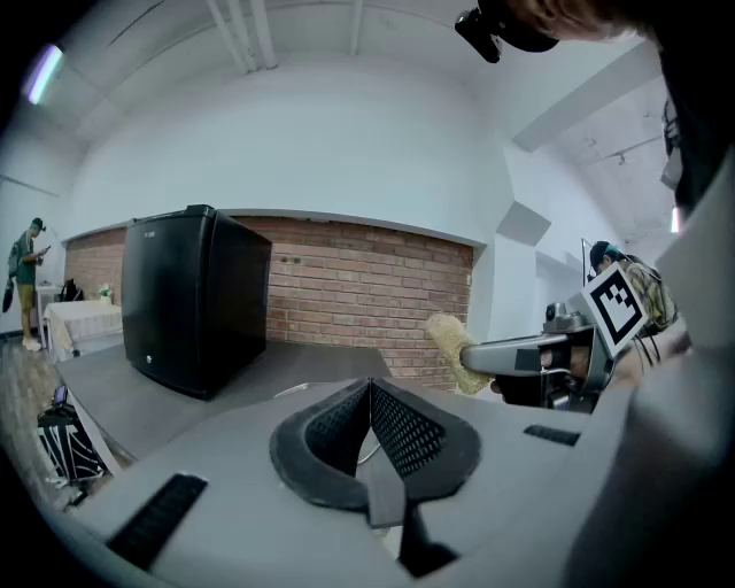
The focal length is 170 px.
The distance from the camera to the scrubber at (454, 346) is 6.9 inches.
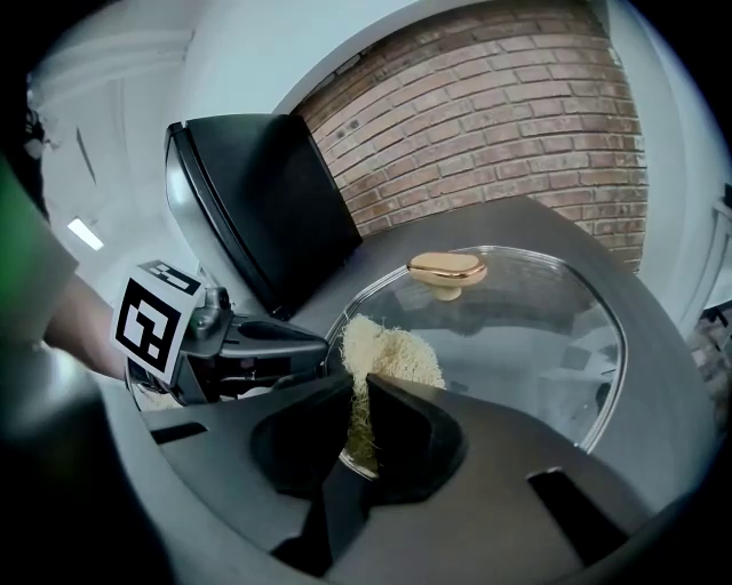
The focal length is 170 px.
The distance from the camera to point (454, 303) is 7.4 inches.
